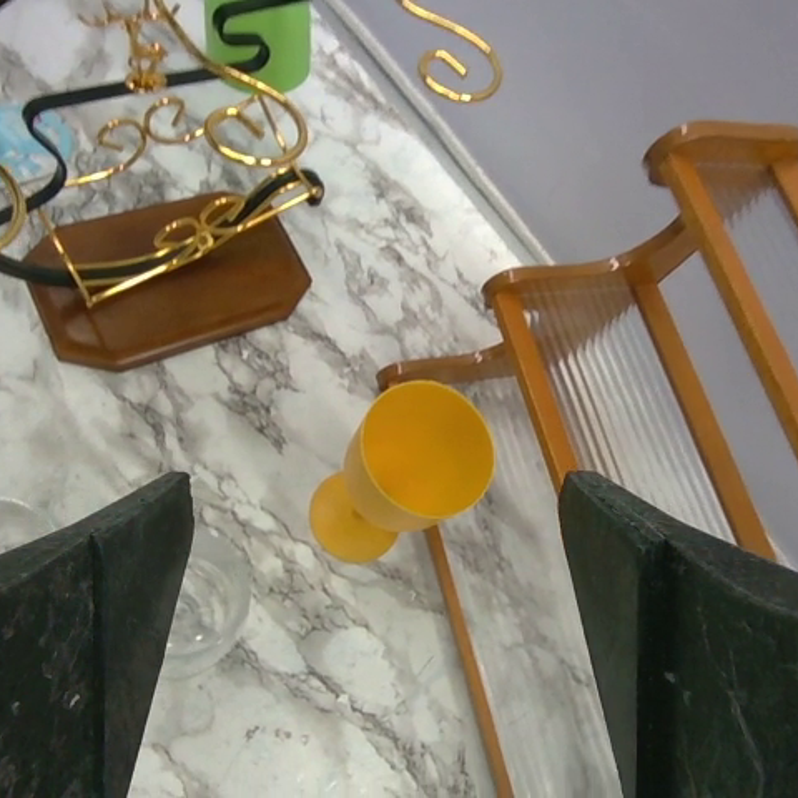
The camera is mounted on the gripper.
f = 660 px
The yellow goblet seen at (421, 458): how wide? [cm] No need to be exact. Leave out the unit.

7

